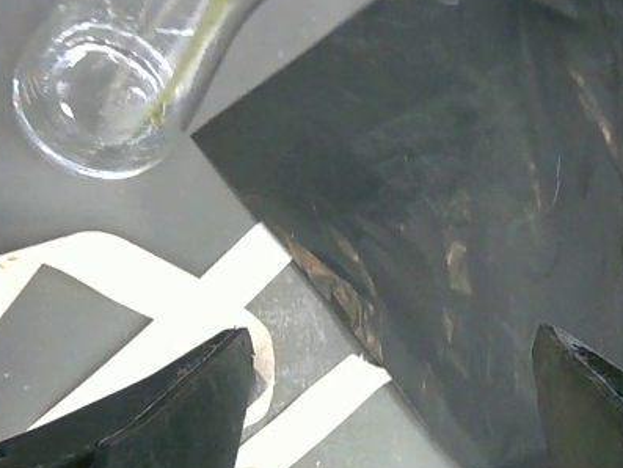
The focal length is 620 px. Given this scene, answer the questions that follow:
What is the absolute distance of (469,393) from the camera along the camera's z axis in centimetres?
36.9

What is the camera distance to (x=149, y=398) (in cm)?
10.1

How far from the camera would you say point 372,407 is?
1.110 ft

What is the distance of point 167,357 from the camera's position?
289 mm

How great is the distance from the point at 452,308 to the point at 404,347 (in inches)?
1.70

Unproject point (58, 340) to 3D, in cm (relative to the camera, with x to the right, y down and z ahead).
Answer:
(-10.6, 4.5, 27.0)

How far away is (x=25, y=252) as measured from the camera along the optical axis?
262mm

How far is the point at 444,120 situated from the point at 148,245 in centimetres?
19.6

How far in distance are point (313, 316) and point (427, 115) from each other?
144 mm

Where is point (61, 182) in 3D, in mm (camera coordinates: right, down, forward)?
(-106, -22, 279)

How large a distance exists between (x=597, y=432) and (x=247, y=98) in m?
0.260

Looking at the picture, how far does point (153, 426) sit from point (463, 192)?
31.7cm

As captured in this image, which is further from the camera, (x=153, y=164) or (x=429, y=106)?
(x=429, y=106)

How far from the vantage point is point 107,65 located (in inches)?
11.44

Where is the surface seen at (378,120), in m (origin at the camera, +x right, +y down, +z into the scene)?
(0.040, -0.066, 0.358)

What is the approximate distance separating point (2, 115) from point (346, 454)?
9.06 inches

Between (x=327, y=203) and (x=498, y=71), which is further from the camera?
(x=498, y=71)

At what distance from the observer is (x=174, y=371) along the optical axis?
4.53 inches

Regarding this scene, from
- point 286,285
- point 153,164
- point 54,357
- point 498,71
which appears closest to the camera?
point 54,357

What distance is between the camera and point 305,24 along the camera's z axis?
34.2 centimetres

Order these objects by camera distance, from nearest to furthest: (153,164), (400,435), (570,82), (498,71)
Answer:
(153,164), (400,435), (498,71), (570,82)

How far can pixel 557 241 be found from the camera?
1.373 ft

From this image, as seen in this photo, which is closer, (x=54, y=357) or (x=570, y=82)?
(x=54, y=357)
